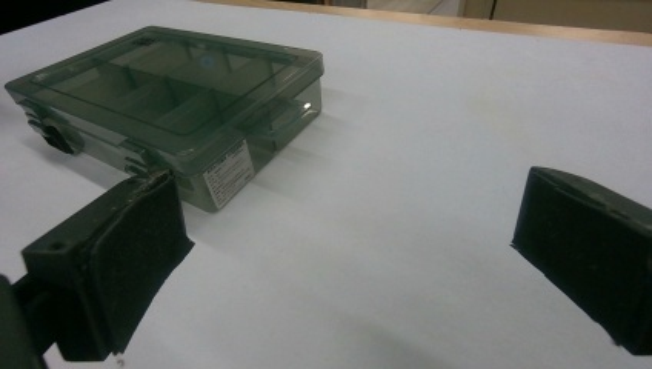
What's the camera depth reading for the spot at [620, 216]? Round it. 6 cm
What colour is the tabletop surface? The tabletop surface is white.
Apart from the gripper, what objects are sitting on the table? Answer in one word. Box
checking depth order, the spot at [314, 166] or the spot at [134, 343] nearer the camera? the spot at [134, 343]
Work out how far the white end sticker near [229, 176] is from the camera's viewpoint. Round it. 20 cm
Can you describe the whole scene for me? A translucent, greenish plastic case with divided compartments sits closed on a white surface, with a printed label on one end. Two dark gripper fingers reach in from the left and right sides, with open space between them. A light wooden edge of the table shows along the top of the view.
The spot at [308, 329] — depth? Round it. 14 cm
